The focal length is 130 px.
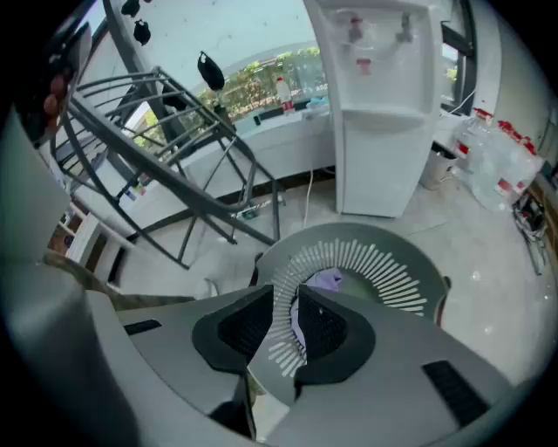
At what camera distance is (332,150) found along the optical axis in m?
0.631

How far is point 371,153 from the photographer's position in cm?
32.7

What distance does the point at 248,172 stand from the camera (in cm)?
71.5

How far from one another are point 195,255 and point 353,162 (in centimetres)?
94.0

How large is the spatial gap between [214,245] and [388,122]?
0.929 metres

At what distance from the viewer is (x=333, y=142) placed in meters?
0.595

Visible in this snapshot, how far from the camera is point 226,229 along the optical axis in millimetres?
774

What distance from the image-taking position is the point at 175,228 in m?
0.977

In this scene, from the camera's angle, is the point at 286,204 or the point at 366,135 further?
the point at 286,204

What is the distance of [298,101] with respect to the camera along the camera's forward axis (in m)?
0.641

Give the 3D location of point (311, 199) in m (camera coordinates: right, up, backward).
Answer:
(0.144, 0.133, -0.733)

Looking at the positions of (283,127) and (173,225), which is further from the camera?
(173,225)

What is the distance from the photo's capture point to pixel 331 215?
63.5 cm

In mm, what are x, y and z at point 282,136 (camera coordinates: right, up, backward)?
(-21, 421, -577)

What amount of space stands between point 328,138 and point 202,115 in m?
0.596

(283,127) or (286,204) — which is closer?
(283,127)

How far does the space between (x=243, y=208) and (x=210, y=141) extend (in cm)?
78.7
